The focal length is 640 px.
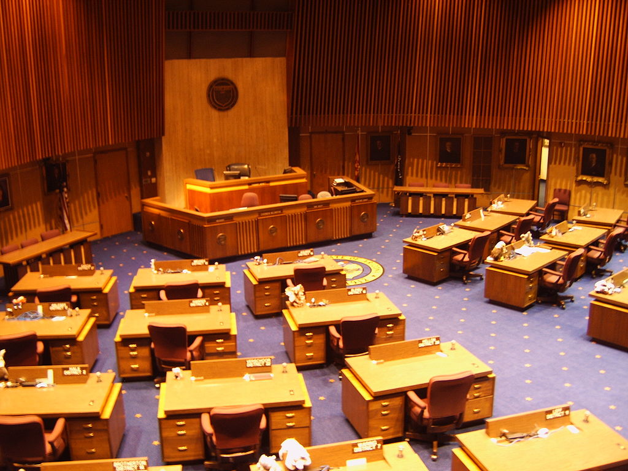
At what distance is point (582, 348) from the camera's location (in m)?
8.78

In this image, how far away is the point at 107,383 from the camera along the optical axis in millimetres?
6527

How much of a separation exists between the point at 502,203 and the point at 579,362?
600 cm

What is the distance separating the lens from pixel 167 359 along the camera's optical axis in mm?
7453

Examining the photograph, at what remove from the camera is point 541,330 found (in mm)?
9367

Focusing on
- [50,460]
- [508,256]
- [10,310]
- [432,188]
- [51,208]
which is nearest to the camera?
[50,460]

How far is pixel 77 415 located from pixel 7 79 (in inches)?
248

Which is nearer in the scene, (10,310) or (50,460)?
(50,460)

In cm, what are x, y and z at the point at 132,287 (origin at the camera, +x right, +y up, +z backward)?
(-258, -74, -916)

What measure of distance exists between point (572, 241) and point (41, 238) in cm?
962

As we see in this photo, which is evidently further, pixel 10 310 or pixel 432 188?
pixel 432 188

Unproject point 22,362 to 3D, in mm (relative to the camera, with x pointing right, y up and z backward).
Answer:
(-3296, -1438, -7289)

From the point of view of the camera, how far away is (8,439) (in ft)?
18.7

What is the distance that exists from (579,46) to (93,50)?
397 inches

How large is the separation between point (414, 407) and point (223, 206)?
826 centimetres

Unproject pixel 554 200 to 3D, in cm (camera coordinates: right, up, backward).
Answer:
(520, 76, -1395)

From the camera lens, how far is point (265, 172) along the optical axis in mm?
16516

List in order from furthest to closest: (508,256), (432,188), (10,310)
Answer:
1. (432,188)
2. (508,256)
3. (10,310)

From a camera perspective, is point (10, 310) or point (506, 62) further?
point (506, 62)

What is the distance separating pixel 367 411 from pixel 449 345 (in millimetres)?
1378

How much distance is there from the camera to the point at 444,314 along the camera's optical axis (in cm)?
995

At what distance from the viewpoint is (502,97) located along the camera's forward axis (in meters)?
15.3

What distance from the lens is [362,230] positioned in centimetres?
1399
